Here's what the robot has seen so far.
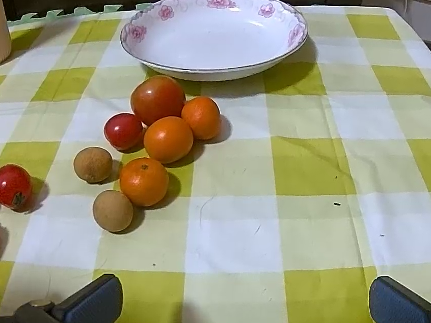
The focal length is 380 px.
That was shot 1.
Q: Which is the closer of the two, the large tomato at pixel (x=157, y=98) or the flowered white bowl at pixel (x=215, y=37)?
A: Pretty sure it's the large tomato.
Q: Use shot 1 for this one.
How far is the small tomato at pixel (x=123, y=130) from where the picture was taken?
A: Estimated at 26.8 cm.
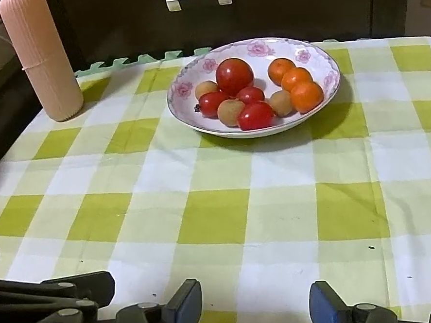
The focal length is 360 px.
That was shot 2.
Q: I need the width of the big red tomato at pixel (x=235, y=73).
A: Probably around 4.1 cm.
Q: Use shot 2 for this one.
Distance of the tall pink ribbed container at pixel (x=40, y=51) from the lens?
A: Looks like 35.2 cm.
